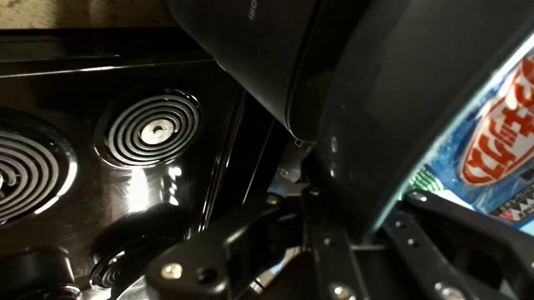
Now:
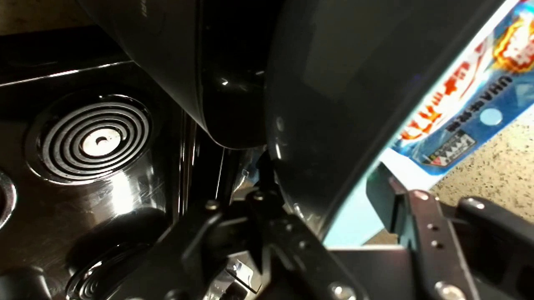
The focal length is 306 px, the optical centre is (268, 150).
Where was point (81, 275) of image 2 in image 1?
[106, 261]
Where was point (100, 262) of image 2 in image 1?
[123, 252]
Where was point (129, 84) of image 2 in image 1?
[192, 81]
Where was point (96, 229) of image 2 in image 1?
[129, 216]
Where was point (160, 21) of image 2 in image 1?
[267, 24]
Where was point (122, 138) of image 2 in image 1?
[175, 130]
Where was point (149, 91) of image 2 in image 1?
[205, 90]
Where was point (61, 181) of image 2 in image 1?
[116, 163]
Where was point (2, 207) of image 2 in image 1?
[64, 180]
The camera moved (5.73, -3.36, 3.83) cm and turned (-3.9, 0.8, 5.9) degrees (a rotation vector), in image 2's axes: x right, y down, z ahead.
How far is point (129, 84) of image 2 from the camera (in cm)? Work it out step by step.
Match in image 1: (192, 81)
Lens distortion: small
Without the rotation = (192, 81) rotated by (3.9, -0.8, -5.9) degrees = (178, 67)
Shift in x = 178 - 129 = 49 px
Pixels from centre = 178 - 268 = -90 px
Depth = (focal length * move right - pixels from centre * move ahead) / shift = (306 * 5.73 - (-90) * 3.83) / 49 = (1753.38 - (-344.7)) / 49 = 2098.08 / 49 = 42.8 cm
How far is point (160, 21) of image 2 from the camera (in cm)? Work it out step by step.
Match in image 1: (267, 24)
Lens distortion: small
Without the rotation = (267, 24) rotated by (3.9, -0.8, -5.9) degrees = (248, 0)
Shift in x = 248 - 160 = 88 px
Pixels from centre = 248 - 268 = -20 px
Depth = (focal length * move right - pixels from centre * move ahead) / shift = (306 * 5.73 - (-20) * 3.83) / 88 = (1753.38 - (-76.6)) / 88 = 1829.98 / 88 = 20.8 cm
